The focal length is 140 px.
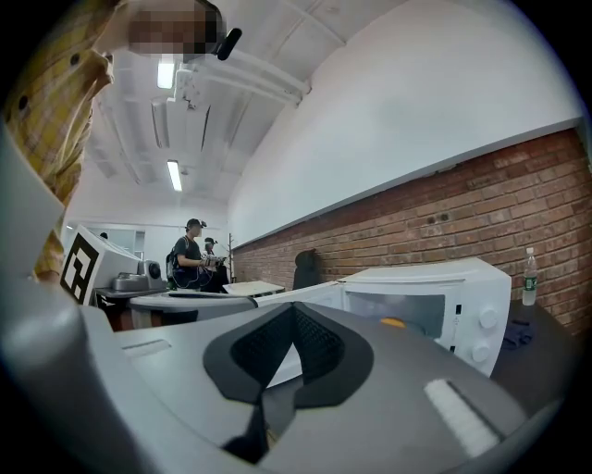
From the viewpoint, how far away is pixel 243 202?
8.470ft

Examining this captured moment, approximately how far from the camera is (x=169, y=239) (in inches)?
116.52

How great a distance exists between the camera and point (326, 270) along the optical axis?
1099mm

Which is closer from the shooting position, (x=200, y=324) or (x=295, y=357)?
(x=200, y=324)

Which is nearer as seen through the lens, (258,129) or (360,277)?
(360,277)

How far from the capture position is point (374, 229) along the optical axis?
0.797 metres

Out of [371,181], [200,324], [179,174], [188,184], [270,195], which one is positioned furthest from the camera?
[188,184]

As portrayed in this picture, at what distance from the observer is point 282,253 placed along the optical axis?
1.665m

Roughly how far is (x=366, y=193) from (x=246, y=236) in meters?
2.090

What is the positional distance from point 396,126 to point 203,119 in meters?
1.995

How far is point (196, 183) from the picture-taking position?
302.8 cm

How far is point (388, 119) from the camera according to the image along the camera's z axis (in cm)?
56.3

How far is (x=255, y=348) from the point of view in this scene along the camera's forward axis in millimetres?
65

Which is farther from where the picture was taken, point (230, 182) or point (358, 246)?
point (230, 182)

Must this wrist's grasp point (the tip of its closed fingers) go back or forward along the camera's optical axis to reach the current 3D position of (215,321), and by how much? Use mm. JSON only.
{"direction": "back", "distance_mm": 41}

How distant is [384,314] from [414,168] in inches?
26.95

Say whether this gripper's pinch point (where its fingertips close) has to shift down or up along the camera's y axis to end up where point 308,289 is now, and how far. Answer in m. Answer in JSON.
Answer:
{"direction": "down", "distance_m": 0.098}

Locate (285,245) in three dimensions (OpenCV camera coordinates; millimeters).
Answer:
(-121, 128, 1617)

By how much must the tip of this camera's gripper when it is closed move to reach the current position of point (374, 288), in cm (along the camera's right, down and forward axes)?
(21.9, 9.2, 22.9)

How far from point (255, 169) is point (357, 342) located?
248.6 cm

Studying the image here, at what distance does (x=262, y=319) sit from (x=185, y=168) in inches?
144.40

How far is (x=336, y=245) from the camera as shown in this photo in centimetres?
103.9

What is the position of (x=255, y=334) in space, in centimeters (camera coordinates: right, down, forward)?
(-2.2, 5.5, 6.6)

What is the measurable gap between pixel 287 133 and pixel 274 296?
1709 millimetres

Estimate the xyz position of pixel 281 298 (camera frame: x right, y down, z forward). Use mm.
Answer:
(-34, 153, 316)

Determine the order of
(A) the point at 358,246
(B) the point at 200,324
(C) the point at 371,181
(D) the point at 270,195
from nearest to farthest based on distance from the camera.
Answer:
(B) the point at 200,324 < (C) the point at 371,181 < (A) the point at 358,246 < (D) the point at 270,195

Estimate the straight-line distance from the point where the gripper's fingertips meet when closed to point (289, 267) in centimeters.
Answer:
145.2
